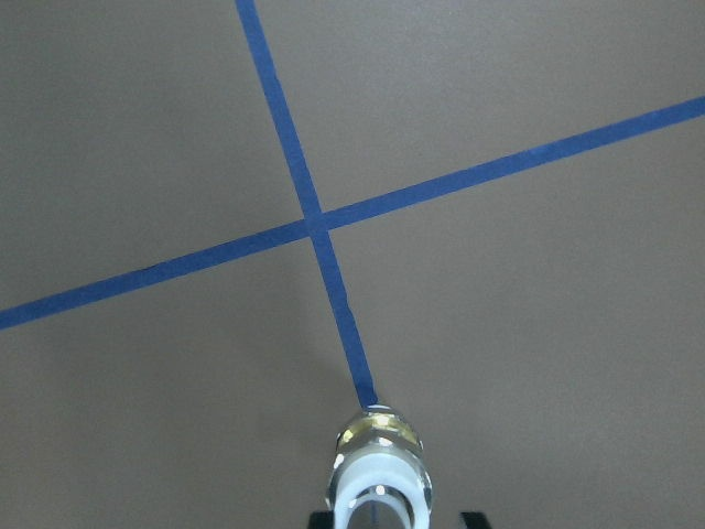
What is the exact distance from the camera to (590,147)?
27.7 cm

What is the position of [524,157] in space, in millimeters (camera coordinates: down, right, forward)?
(-58, 94, 277)

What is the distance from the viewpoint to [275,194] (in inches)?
10.95

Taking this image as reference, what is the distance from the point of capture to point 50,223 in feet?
0.917

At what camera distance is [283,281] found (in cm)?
27.6

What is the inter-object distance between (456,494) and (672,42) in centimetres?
27.4

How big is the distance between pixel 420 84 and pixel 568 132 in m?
0.086

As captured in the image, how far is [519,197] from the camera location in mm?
277

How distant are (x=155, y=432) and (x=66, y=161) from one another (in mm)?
157

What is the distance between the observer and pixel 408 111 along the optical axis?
0.917ft

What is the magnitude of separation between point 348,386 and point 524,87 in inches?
7.46

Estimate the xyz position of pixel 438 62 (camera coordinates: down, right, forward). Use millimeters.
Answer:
(-111, 48, 280)

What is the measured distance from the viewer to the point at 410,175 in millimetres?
278

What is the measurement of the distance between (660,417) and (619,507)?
5.3 centimetres

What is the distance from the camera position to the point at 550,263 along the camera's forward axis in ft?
0.901

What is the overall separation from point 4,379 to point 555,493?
30.3cm

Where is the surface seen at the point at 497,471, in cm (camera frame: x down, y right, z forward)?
(11.1, 7.7, 27.0)

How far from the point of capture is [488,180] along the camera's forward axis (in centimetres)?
27.7
